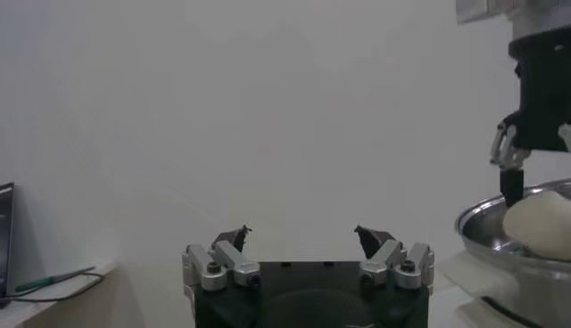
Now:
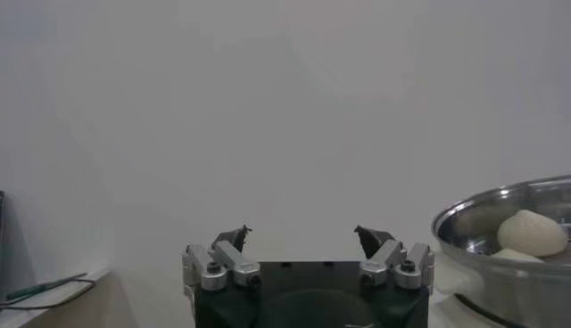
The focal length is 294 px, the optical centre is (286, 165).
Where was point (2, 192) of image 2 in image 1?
[11, 184]
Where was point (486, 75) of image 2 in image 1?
[509, 68]
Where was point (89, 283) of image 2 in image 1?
[98, 277]
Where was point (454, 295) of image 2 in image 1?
[482, 298]
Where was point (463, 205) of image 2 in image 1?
[489, 203]
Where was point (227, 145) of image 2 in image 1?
[238, 139]
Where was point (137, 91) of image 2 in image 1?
[148, 82]
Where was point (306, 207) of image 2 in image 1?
[318, 203]
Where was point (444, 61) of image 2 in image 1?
[465, 54]
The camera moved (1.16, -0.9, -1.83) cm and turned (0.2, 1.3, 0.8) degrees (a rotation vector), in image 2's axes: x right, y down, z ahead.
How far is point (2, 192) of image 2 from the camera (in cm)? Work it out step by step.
In image 1: (11, 184)
Lens distortion: small
Corrected for the turn = (11, 184) rotated by (-0.2, -1.3, -0.8) degrees = (-2, 189)
Parallax in x = -2 - 2 = -4 px, too small to triangulate
Depth: about 66.6 cm
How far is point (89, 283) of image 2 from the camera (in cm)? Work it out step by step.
In image 1: (98, 277)
Lens distortion: small
Corrected for the turn = (98, 277) rotated by (-0.2, -1.3, -0.8) degrees = (90, 283)
Parallax in x = 90 - 89 = 1 px, too small to triangulate
Depth: about 58.6 cm
